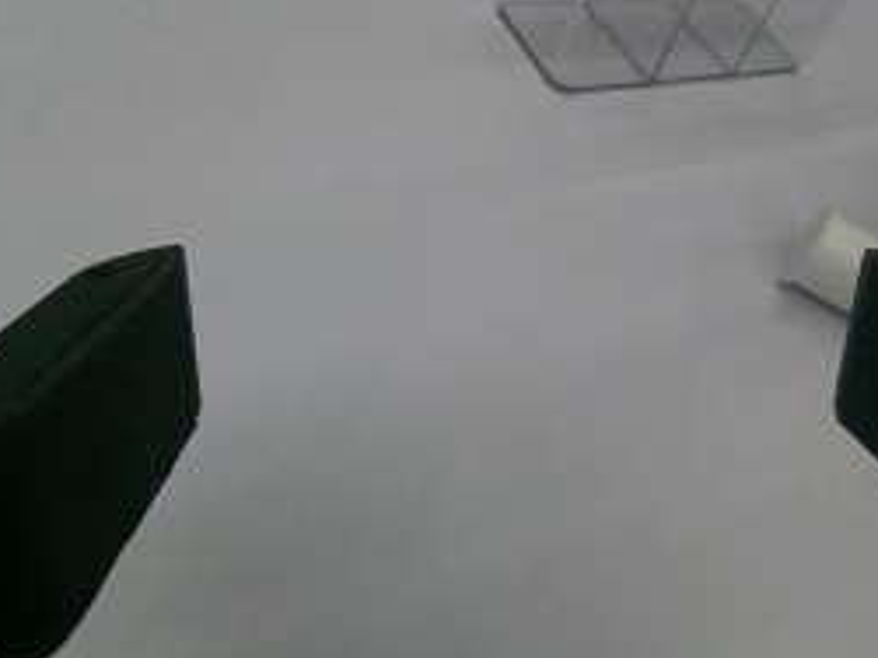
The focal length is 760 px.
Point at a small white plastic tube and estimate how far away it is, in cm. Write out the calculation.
Position in the image: (820, 264)
Edges: (813, 296), (854, 226)
Apparent span = √((854 - 813)² + (296 - 226)²) = 81 px
Physical span ≈ 2.4 cm
Depth = focal length × physical span / apparent span = 760 × 2.4 / 81 = 22.5 cm
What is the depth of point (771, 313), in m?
0.234
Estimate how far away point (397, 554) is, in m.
0.163
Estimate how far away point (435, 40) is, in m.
0.288
